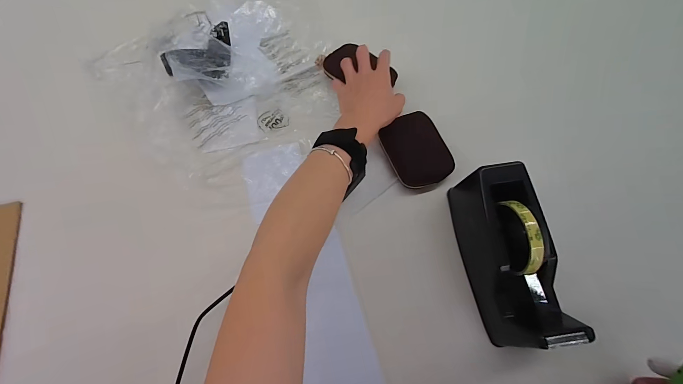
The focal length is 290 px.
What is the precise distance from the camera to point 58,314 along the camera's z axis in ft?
1.50

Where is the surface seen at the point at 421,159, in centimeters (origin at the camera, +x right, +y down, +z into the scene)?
(11.4, -4.7, 41.4)

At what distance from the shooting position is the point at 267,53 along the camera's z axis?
523 millimetres

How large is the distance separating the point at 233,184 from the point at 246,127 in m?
0.10

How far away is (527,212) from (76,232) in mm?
675

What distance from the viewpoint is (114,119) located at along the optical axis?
505 mm

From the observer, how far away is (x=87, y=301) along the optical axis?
19.78 inches

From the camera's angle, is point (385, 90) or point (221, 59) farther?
point (221, 59)

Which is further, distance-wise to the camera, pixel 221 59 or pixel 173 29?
pixel 173 29

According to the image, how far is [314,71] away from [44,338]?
1.897ft

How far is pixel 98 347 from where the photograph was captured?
49.7cm

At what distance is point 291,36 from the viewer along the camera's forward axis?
530 millimetres

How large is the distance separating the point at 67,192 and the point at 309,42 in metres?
0.48

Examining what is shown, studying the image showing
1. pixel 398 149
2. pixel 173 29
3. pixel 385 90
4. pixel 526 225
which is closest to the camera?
pixel 526 225

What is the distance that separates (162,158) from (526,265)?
0.48 m

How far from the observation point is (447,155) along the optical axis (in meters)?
0.42

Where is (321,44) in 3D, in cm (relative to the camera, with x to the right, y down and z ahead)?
(-3.4, -25.9, 51.5)

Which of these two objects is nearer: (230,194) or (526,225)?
(526,225)

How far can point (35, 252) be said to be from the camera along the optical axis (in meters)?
0.44

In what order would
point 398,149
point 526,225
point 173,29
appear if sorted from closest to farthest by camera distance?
1. point 526,225
2. point 398,149
3. point 173,29

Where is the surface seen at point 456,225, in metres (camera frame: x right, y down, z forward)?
(0.159, 0.046, 0.402)

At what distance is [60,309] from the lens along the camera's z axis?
1.513 feet

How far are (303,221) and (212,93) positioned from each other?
34.7 cm
